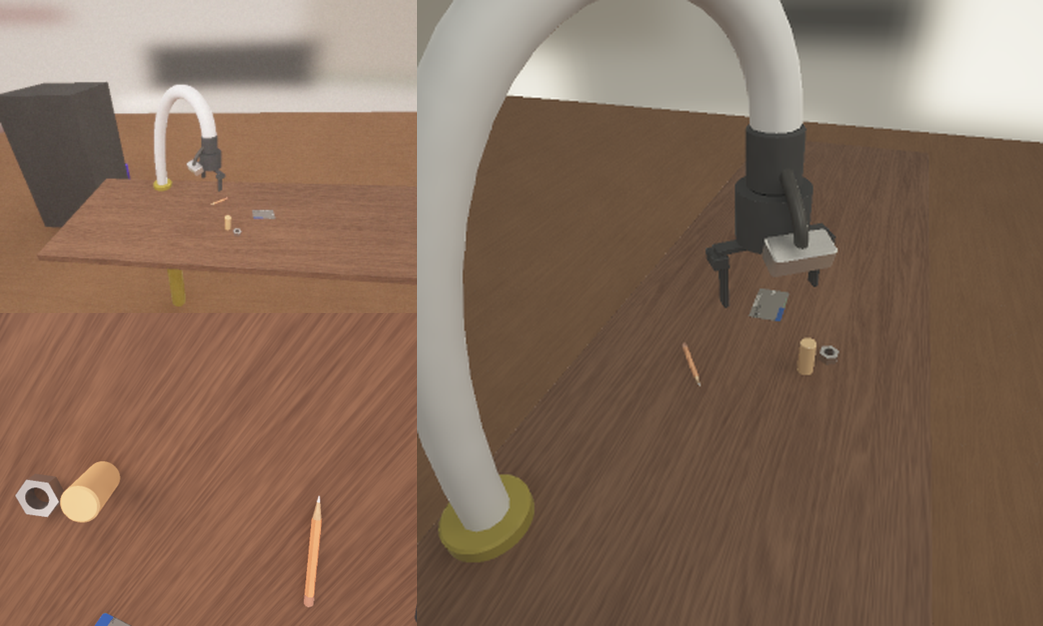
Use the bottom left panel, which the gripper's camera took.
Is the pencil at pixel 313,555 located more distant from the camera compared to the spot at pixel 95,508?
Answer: yes
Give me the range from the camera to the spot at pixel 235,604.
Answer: 29 cm
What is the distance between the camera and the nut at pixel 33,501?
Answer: 25 cm
